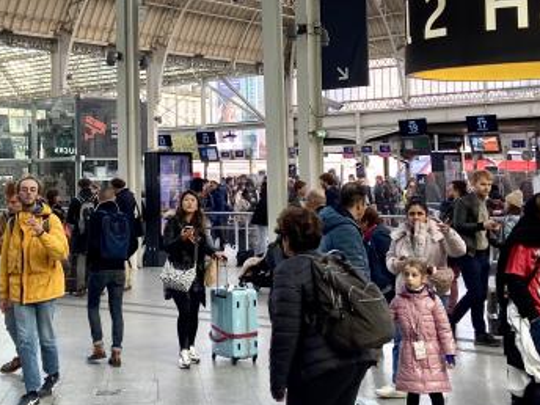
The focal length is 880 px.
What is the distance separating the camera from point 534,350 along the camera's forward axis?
5434 mm

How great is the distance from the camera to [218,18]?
36.9 meters

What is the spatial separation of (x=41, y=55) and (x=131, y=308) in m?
32.9

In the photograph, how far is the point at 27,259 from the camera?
626 cm

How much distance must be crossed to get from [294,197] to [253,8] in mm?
27351

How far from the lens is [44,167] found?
17081 mm

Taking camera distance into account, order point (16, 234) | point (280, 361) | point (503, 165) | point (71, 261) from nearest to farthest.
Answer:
point (280, 361) → point (16, 234) → point (71, 261) → point (503, 165)

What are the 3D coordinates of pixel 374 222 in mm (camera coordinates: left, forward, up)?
(-906, 7831, -161)

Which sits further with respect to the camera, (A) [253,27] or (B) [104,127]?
(A) [253,27]

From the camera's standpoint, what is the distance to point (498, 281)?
21.5 feet

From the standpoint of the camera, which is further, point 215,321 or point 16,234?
point 215,321

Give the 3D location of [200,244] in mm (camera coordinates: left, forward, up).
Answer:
(595, 7526, -345)

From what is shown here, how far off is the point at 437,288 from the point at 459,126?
32.2 m

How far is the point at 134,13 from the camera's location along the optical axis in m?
15.3

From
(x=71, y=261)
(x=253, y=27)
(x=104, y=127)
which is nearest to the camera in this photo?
(x=71, y=261)

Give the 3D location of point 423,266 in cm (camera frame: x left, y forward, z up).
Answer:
(-96, 570, -39)

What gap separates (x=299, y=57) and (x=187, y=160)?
3536mm

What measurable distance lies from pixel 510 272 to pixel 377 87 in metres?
38.1

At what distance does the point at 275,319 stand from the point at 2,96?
44651 mm

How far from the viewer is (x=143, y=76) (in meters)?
37.7

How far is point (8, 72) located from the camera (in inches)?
1740

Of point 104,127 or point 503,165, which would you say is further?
point 503,165

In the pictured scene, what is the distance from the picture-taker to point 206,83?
46.2 meters
